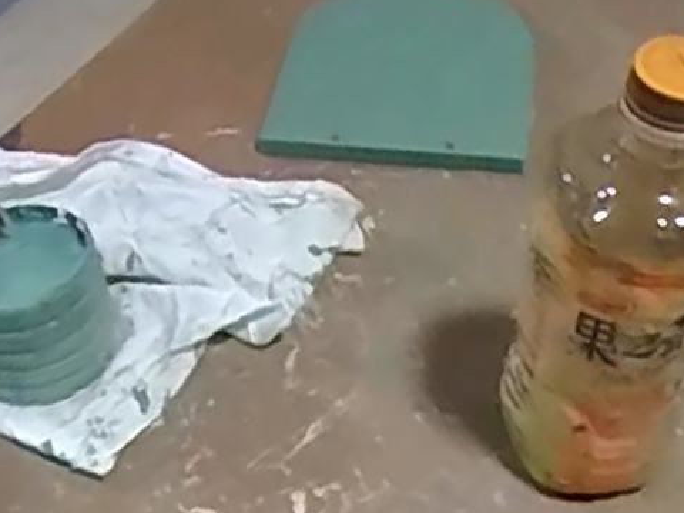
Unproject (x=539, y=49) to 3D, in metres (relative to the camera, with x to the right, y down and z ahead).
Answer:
(0.132, -0.139, 0.709)

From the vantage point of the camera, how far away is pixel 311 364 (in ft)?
1.646

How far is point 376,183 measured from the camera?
23.37 inches

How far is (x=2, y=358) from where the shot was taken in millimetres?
464

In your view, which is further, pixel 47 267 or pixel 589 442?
pixel 47 267

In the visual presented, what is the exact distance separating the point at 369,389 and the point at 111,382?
0.116 metres

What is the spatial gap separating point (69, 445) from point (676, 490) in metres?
0.258

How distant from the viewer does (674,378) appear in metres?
0.388

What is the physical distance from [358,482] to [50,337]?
0.470ft

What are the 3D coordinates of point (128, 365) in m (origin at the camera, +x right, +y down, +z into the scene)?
(-0.097, 0.049, 0.496)

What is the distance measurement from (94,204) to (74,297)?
10.3 centimetres

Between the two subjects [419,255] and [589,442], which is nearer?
[589,442]

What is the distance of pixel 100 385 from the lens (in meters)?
0.492

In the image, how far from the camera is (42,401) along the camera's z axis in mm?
487

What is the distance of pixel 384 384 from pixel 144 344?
0.112m

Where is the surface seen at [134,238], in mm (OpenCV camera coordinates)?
(-99, -9, 517)

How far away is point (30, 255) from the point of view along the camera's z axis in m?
0.487

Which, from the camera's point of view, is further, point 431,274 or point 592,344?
point 431,274

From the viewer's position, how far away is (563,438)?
41.4cm

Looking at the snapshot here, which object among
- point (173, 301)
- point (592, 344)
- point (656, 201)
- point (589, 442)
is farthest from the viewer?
point (173, 301)

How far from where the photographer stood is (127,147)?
573mm

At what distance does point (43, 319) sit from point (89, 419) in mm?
55

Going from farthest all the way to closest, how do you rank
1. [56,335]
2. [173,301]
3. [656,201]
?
[173,301]
[56,335]
[656,201]
